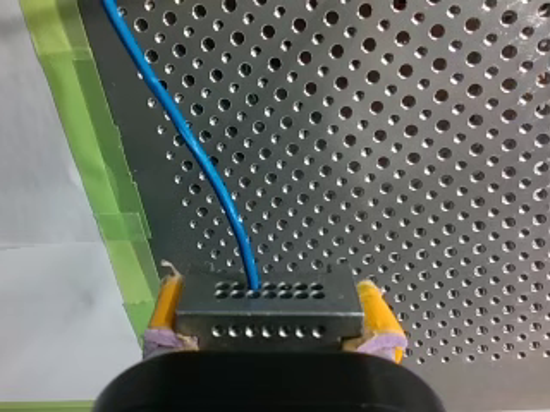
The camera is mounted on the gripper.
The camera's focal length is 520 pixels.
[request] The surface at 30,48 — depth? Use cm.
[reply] 36 centimetres
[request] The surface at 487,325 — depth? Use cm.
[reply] 42 centimetres
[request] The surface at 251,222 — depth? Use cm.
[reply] 40 centimetres
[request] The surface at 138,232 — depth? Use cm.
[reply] 42 centimetres
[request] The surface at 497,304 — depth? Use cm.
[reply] 41 centimetres
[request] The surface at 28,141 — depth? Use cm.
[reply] 40 centimetres
